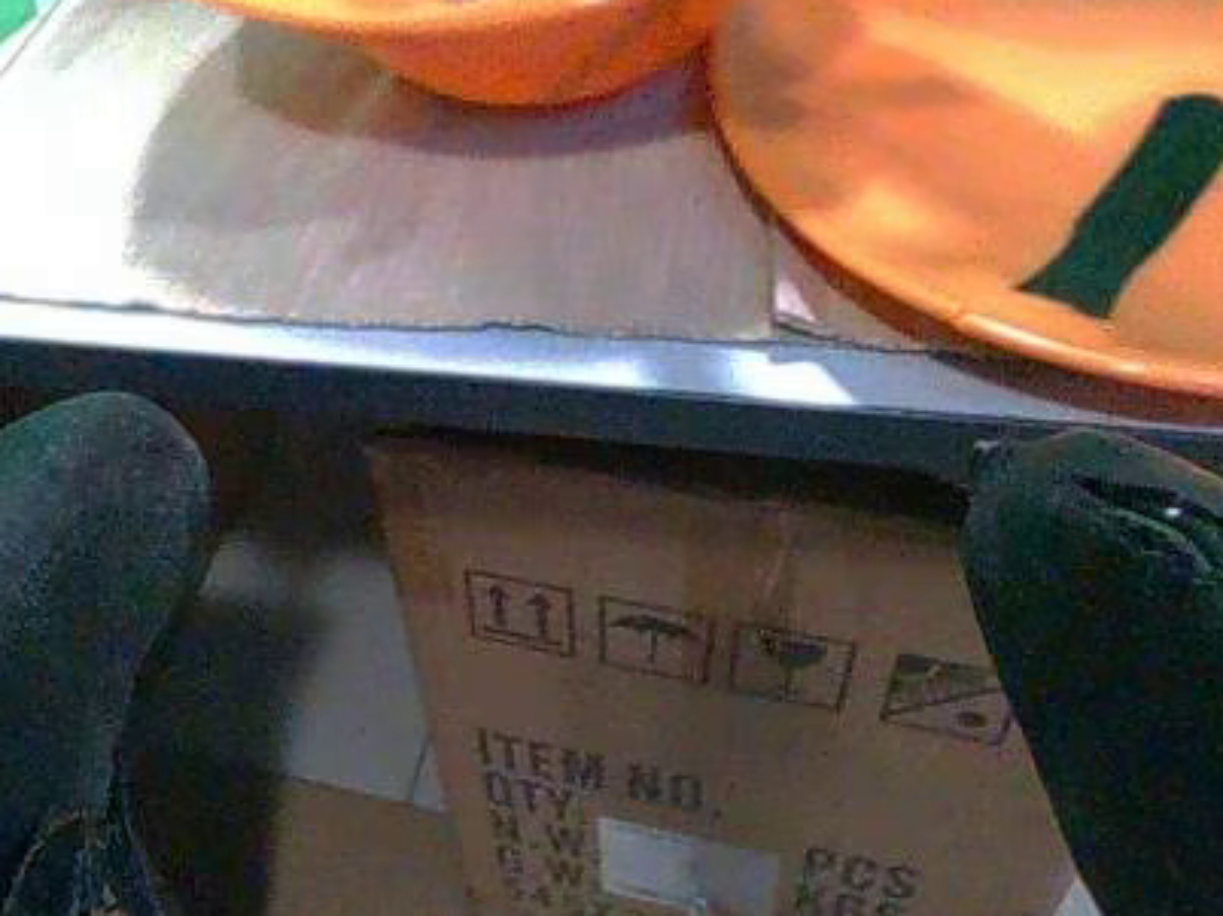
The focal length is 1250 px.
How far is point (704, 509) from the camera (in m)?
0.477
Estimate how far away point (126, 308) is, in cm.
29.2
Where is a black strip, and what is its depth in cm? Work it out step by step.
Position in the image: (1188, 141)
Edge pixels: (1110, 182), (1173, 230)
Size in the image = √((1173 - 1110)² + (230 - 182)²) = 79 px
True size ≈ 1.7 cm
Depth = focal length · true size / size in the image = 1250 · 1.7 / 79 = 26.9 cm
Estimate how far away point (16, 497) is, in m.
0.076
